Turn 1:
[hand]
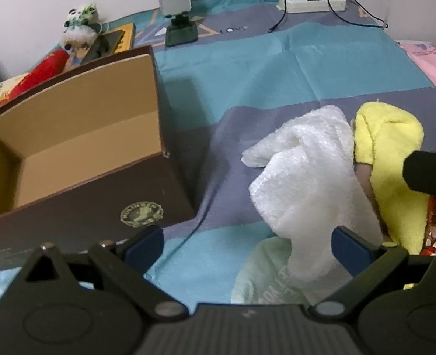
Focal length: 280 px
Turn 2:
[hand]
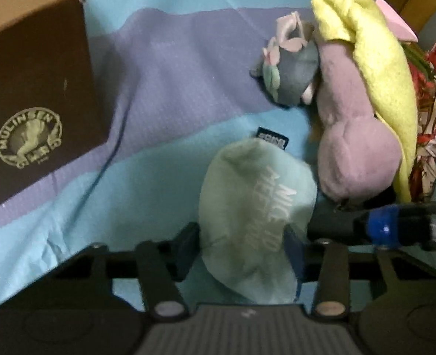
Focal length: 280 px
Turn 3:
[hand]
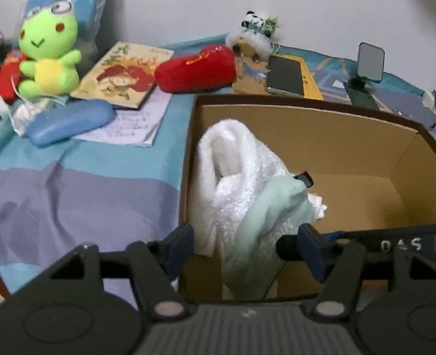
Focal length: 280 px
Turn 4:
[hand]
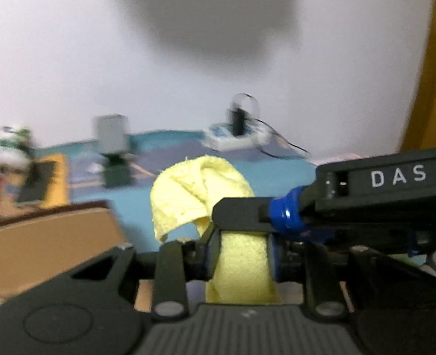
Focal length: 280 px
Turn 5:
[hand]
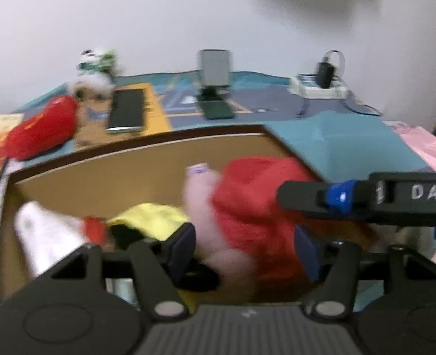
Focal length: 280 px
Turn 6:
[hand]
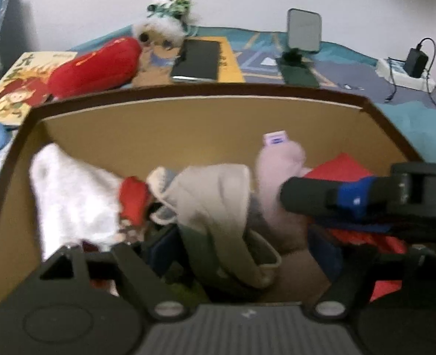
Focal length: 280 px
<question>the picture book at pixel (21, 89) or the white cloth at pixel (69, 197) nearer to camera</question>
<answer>white cloth</answer>
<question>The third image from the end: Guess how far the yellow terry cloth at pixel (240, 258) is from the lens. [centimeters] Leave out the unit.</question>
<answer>12.4</answer>
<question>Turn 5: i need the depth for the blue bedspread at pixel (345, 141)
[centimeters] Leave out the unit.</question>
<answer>52.4</answer>
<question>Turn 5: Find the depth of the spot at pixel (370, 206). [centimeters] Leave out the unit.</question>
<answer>11.3</answer>
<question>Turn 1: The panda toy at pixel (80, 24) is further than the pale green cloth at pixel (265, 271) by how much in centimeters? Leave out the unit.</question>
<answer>28.4</answer>
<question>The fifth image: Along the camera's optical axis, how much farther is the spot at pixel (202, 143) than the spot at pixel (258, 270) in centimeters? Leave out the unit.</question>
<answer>8.3</answer>
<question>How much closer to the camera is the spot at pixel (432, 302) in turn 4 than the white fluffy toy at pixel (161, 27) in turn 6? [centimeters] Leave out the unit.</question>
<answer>37.7</answer>
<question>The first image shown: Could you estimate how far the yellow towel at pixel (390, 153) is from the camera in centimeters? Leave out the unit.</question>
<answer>18.2</answer>
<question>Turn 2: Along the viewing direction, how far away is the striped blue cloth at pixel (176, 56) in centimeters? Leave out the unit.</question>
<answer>23.3</answer>
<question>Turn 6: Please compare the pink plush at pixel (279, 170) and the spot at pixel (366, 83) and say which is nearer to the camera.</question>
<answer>pink plush at pixel (279, 170)</answer>
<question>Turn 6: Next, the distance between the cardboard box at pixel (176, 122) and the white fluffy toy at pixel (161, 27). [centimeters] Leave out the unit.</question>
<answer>30.4</answer>
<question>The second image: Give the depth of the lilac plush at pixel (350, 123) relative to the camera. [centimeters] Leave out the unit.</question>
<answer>15.5</answer>
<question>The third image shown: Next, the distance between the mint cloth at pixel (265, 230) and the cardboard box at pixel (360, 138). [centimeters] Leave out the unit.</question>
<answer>21.5</answer>
